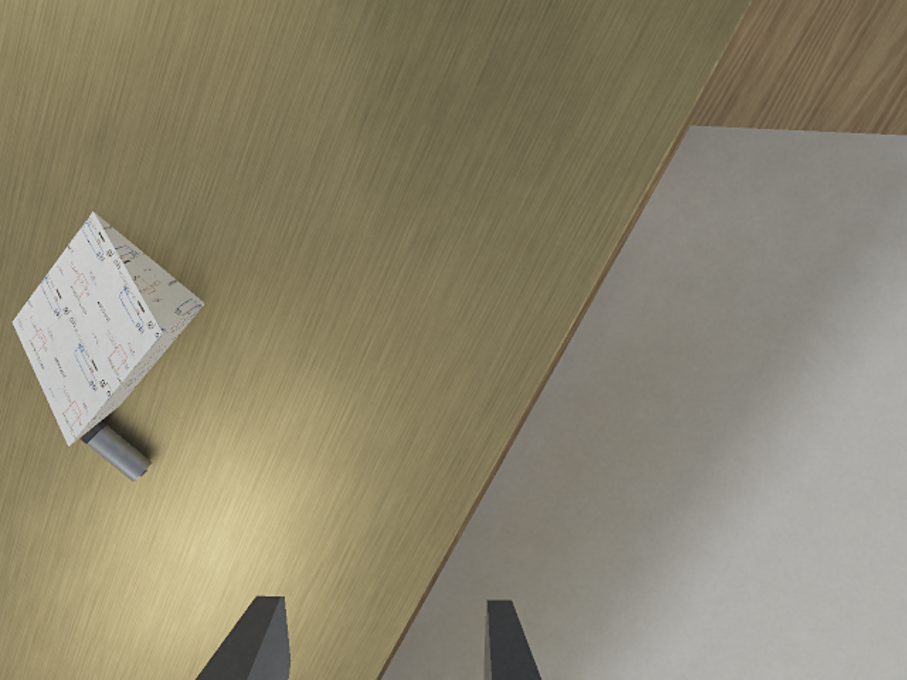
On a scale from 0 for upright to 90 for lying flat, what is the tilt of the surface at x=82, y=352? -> ~55°.
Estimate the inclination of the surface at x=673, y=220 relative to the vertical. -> ~0°.
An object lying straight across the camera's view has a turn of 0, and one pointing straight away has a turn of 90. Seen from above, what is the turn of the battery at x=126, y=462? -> ~46°.
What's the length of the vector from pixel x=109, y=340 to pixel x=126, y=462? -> ~11 cm.
